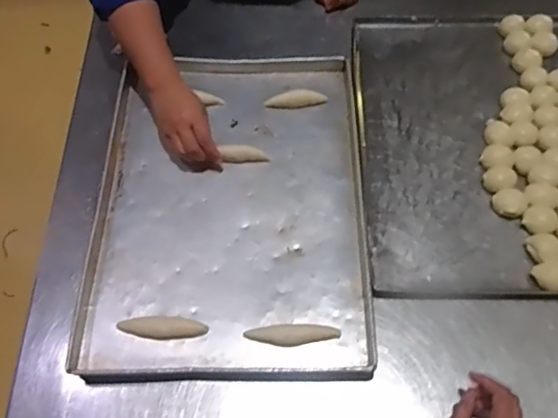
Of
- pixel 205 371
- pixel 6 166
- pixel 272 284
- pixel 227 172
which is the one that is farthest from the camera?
pixel 6 166

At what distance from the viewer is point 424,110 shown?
0.84m

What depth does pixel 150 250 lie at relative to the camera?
29.16 inches

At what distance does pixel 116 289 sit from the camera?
0.71 m

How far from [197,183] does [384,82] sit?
14.12 inches

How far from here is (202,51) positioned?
93.5 centimetres

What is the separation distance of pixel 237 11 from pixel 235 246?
49.5cm

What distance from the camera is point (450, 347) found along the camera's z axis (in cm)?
66.1

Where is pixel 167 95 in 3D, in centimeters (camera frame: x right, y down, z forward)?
(-16.6, -16.9, 77.2)

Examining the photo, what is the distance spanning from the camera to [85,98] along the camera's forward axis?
894 millimetres

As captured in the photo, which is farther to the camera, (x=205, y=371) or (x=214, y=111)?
(x=214, y=111)

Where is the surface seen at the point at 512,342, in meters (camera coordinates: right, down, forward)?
(0.297, 0.170, 0.658)

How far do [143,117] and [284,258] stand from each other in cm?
34.3

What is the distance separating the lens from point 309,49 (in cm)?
93.5

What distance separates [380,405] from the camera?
25.01 inches

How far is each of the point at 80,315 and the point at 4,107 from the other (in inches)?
68.43

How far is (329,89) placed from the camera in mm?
879

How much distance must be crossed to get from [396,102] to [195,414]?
1.857 feet

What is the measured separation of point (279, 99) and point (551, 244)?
18.37 inches

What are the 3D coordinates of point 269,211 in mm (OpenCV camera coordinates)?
(-14, 3, 772)

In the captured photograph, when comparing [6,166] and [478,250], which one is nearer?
[478,250]

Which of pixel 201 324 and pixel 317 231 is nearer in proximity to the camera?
pixel 201 324

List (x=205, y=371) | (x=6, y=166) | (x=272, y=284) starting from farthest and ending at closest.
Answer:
(x=6, y=166)
(x=272, y=284)
(x=205, y=371)
